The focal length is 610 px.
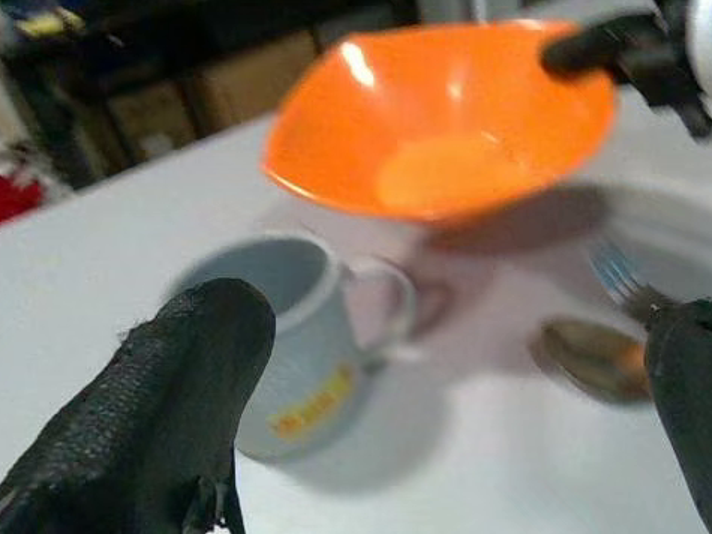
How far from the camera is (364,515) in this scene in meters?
0.258

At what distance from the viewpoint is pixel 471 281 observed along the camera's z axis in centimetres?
36.8

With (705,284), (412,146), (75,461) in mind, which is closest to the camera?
(75,461)

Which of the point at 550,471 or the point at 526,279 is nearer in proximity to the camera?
the point at 550,471

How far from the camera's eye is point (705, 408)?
0.079m

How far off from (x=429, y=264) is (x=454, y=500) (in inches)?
6.79

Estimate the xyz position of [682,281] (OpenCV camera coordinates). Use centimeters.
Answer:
(18.4, 0.8, 32.8)

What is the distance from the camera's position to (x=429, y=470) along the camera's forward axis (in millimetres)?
267

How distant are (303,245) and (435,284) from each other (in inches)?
4.54

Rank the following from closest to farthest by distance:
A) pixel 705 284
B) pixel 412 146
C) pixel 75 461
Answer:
pixel 75 461
pixel 705 284
pixel 412 146

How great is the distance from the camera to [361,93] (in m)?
0.409

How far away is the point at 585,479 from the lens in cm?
24.4

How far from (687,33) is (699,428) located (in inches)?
9.48

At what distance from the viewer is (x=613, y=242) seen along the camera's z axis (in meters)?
0.367

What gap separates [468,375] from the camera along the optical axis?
30.6 cm

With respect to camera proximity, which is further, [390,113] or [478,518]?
[390,113]

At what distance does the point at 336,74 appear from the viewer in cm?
40.8

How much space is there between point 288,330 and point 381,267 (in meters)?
0.168

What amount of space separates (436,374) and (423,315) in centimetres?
4.8

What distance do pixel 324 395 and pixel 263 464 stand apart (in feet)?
0.158

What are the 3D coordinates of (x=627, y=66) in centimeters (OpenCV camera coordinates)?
(13.3, -9.8, 28.8)

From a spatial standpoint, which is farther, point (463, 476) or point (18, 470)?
point (463, 476)

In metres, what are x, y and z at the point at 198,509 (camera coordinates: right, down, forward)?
(-0.018, 0.028, 0.070)
